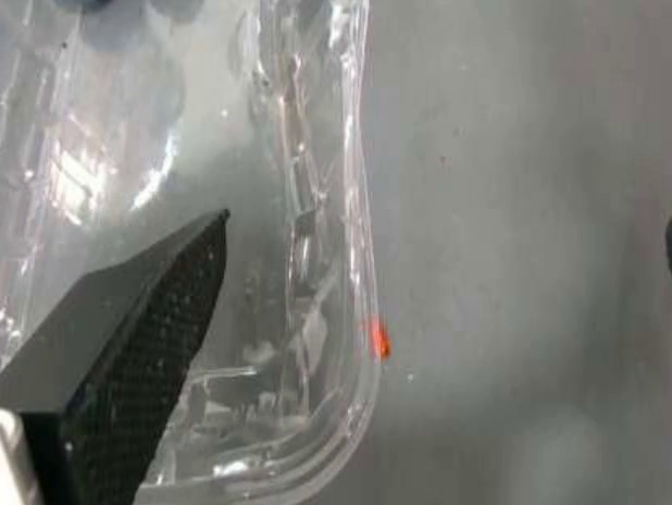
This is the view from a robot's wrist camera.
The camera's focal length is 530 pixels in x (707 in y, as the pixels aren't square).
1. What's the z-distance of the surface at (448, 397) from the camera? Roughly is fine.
126 millimeters
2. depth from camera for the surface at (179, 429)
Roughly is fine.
130 millimeters
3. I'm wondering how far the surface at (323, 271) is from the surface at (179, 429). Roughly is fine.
43 millimeters
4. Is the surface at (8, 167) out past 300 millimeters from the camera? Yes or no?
no
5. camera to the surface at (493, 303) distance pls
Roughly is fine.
132 millimeters
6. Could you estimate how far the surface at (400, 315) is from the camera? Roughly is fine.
133 millimeters
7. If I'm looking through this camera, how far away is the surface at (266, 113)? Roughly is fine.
150 millimeters
